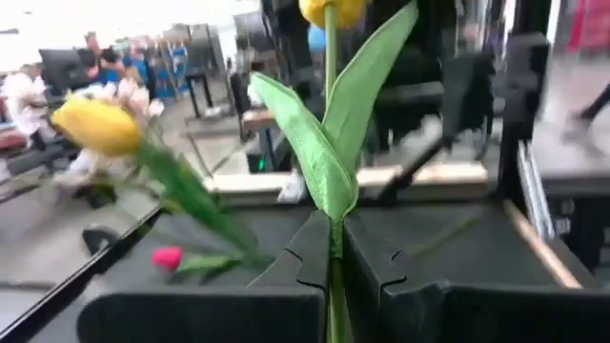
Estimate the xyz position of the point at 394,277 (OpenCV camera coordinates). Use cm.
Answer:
(1.8, 2.1, 6.2)

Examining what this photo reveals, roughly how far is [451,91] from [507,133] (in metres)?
0.398

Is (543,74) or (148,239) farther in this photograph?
(148,239)

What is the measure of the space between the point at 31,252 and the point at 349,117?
3.347 meters

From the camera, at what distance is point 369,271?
67 millimetres

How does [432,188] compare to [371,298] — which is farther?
[432,188]

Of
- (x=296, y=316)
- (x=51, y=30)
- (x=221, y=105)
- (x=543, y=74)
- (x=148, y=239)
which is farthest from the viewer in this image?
(x=221, y=105)

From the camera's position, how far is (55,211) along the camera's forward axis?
317.8 cm

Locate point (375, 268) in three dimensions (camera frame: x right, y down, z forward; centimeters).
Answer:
(1.5, 2.0, 6.7)

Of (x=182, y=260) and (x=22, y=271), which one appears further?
(x=22, y=271)

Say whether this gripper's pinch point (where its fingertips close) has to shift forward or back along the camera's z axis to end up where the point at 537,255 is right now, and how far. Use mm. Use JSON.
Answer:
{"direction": "forward", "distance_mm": 313}

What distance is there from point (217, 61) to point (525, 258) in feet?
18.489

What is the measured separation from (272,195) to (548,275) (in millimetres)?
493

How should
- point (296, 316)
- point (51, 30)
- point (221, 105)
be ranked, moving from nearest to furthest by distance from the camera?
1. point (296, 316)
2. point (51, 30)
3. point (221, 105)

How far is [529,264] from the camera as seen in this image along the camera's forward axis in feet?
1.345

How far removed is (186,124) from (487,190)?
5.768 meters

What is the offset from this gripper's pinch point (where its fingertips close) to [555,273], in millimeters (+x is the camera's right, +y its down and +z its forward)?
(307, 108, 281)

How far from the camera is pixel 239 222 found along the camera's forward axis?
62.5 centimetres

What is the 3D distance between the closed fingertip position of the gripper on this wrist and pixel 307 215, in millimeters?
503

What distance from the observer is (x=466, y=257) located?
440mm

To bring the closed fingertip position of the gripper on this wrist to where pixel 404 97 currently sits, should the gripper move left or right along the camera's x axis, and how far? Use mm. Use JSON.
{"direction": "right", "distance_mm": 61}

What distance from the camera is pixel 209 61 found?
17.452ft

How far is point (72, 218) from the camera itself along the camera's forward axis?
297.2cm

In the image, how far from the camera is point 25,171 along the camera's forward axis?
3.071m

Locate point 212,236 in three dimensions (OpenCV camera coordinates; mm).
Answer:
(-183, 120, 594)

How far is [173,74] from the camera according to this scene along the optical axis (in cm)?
524.3

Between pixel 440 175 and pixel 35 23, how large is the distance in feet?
17.582
